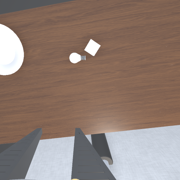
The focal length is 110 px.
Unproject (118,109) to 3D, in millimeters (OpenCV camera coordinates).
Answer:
(114, 79, 469)

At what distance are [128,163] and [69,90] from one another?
45.0cm

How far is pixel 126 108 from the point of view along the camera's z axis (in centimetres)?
47.1

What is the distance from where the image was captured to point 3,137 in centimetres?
47.3

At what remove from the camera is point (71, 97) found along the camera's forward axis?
43.6 cm

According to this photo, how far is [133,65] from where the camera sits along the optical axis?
0.42m

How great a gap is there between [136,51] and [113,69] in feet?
0.31

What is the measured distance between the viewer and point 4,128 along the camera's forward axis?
18.04 inches

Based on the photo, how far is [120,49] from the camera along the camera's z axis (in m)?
0.39

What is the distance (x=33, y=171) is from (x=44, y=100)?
0.39 m

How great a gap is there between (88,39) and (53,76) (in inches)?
7.21

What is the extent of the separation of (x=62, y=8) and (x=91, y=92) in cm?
29.9

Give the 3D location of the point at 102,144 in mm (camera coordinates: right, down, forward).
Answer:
(63, 286, 584)

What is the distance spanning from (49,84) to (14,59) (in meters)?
0.15

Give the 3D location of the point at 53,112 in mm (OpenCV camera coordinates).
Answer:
(-155, 97, 452)

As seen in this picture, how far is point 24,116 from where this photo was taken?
0.45m

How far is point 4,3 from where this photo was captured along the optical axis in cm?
90.6

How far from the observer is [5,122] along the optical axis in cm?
44.9
